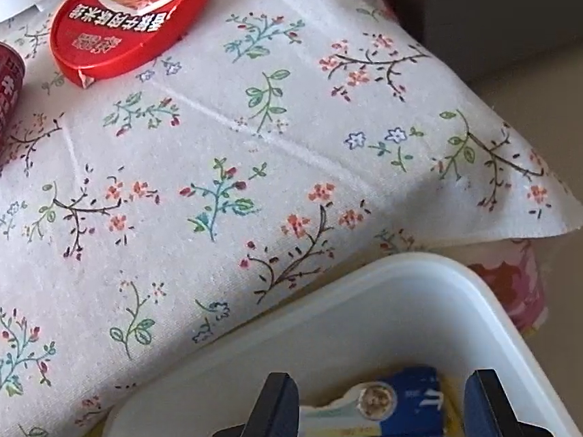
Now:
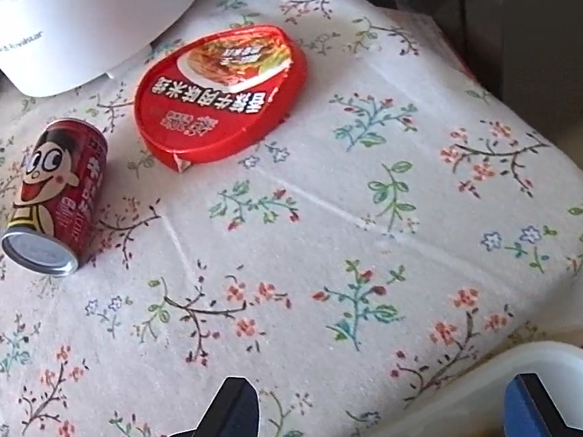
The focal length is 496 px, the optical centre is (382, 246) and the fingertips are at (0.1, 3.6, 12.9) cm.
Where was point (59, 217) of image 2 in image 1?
out of view
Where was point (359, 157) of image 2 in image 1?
[243, 67]
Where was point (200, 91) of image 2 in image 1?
[111, 14]
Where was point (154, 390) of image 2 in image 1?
[35, 285]
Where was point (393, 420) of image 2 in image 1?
[249, 316]
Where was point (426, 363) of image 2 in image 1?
[276, 255]
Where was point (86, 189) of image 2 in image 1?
out of view
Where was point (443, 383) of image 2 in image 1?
[299, 281]
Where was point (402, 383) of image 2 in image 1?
[252, 274]
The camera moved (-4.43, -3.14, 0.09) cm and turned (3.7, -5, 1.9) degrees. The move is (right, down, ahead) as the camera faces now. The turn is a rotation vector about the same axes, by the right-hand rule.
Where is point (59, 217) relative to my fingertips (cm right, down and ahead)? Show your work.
In image 1: out of view, so can't triangulate
Depth ~ 23.4 cm
Right of the camera ~ -18.0 cm
Down from the camera ~ -1.6 cm
Offset = (right, down, depth) - fingertips = (-18.0, -1.6, 23.4) - (0.1, 3.6, 12.9) = (-18.1, -5.2, 10.5) cm
Between the fingers? no
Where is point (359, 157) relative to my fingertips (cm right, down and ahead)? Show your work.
In image 1: (243, 67)
Lens distortion: too large to triangulate
Depth ~ 26.1 cm
Right of the camera = (x - centre x) * depth / focal length = (359 - 382) * 26.1 / 496 = -1.2 cm
Down from the camera = (y - centre y) * depth / focal length = (157 - 246) * 26.1 / 496 = -4.7 cm
Offset = (right, down, depth) - fingertips = (-1.2, -4.7, 26.1) - (0.1, 3.6, 12.9) = (-1.3, -8.3, 13.2) cm
Between the fingers? no
